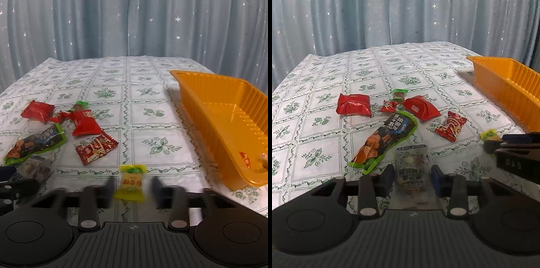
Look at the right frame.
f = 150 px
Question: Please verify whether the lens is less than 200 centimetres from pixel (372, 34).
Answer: yep

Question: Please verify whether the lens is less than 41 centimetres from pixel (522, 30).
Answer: nope

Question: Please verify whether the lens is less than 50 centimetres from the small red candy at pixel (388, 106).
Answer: yep

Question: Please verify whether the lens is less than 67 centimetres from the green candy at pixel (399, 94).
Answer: yep

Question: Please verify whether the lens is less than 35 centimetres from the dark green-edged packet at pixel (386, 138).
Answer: yep

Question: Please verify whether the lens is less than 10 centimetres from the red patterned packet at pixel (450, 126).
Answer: nope

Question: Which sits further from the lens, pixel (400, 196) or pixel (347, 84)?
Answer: pixel (347, 84)

